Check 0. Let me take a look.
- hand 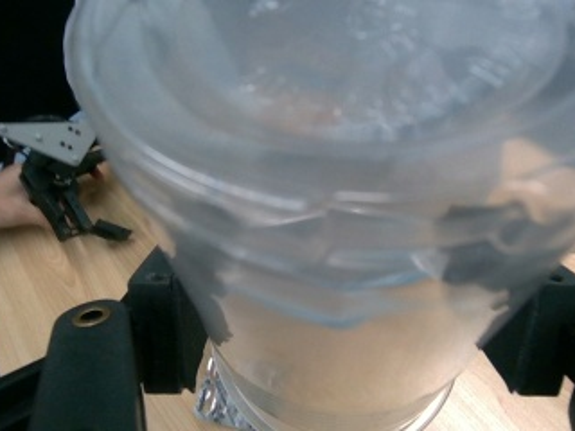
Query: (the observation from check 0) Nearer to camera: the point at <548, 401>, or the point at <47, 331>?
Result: point at <548, 401>
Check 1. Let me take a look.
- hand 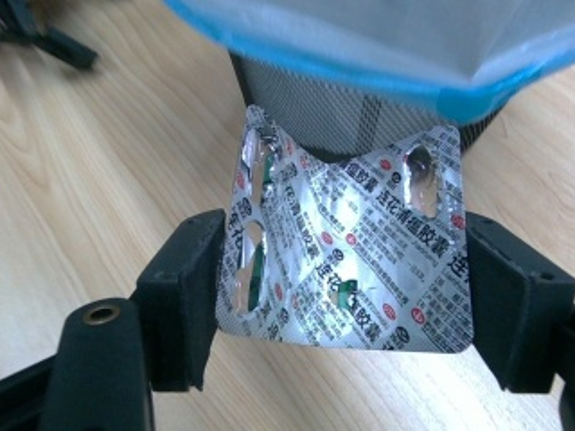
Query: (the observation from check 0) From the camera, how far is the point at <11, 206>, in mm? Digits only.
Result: 440
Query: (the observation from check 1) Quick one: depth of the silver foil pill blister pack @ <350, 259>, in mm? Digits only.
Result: 87
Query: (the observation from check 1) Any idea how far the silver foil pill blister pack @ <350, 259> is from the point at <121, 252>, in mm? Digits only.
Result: 214
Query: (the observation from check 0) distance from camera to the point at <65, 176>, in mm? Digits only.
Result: 424
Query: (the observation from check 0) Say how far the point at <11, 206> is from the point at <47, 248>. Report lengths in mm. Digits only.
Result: 65
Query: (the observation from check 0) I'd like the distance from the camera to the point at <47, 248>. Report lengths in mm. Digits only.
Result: 479
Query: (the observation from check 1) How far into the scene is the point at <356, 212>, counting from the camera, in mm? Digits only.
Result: 90
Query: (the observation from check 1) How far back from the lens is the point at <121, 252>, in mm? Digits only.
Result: 261
